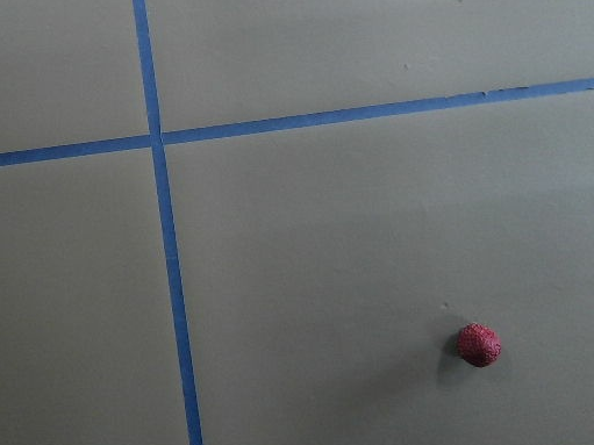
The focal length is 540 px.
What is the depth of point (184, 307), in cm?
41.4
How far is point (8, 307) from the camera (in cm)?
40.9
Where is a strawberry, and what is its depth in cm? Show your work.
Location: (478, 344)
Edges: (469, 362), (487, 327)
Size in the image = √((487 - 469)² + (362 - 327)²) = 39 px
True size ≈ 2.9 cm
Distance = focal length · true size / size in the image = 540 · 2.9 / 39 = 40.2 cm
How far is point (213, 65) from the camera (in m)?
0.427
